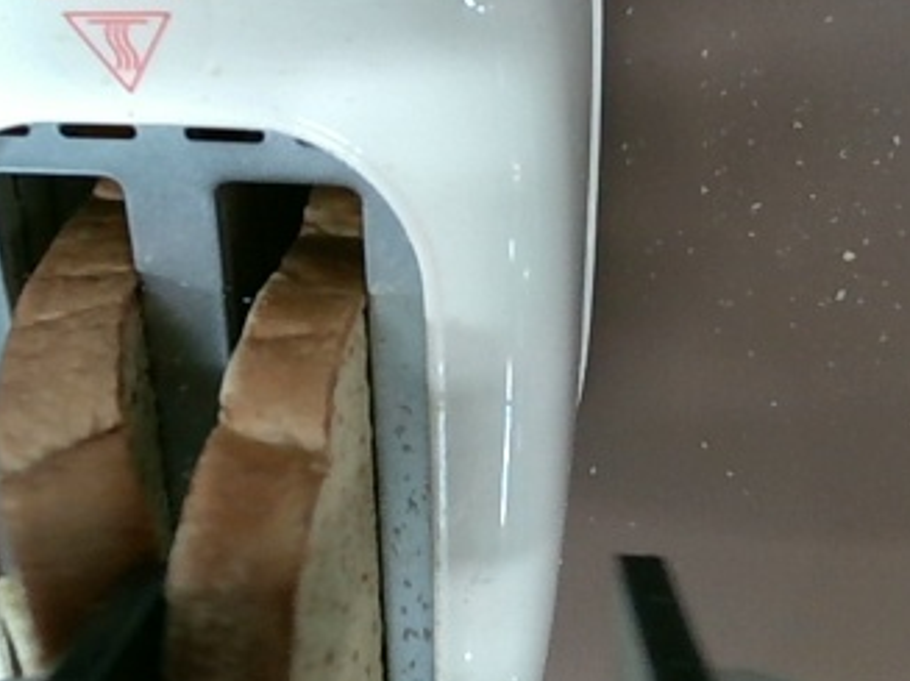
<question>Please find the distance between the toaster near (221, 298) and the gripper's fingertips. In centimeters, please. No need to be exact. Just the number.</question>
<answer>6</answer>
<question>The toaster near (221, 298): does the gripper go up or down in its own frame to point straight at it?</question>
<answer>up</answer>
